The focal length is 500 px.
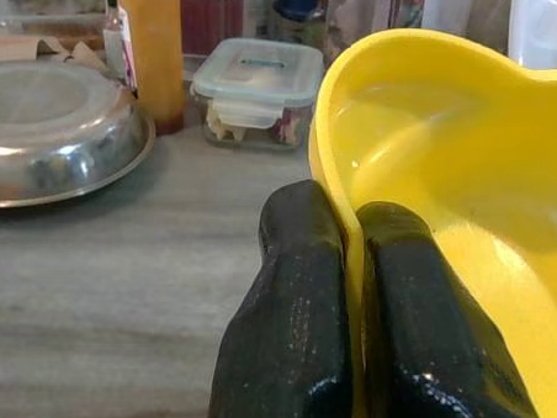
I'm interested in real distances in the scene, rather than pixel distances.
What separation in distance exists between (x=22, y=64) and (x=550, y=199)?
41.9 cm

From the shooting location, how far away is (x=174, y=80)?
1.481 ft

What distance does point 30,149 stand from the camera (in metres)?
0.340

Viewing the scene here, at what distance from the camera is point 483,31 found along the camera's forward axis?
1.933 ft

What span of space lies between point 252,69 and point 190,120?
8.4 cm

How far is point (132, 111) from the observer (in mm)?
400

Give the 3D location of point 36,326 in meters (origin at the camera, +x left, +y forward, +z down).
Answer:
(0.131, 0.282, 0.063)

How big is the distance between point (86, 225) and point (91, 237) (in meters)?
0.016

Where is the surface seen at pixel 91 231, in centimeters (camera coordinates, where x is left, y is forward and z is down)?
(12.8, 35.1, 1.5)

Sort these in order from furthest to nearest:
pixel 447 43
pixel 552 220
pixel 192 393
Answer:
pixel 192 393
pixel 552 220
pixel 447 43

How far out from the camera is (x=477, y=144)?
138 millimetres

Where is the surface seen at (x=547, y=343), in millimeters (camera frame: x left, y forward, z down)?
(-75, 134, 37)

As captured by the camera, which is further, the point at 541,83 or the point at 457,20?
the point at 457,20

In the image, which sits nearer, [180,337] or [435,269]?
[435,269]

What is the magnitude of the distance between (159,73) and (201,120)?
71 mm

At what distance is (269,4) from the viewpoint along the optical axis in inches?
24.70

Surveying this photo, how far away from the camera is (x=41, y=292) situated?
0.989ft

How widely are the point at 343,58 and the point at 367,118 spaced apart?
0.026 metres

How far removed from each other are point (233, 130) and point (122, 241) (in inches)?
5.98

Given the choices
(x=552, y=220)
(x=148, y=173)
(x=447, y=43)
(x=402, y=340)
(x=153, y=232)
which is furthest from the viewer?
(x=148, y=173)

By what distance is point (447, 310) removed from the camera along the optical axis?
6.2cm

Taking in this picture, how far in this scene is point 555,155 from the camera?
13.4 cm

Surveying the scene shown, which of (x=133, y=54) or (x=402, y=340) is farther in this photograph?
(x=133, y=54)
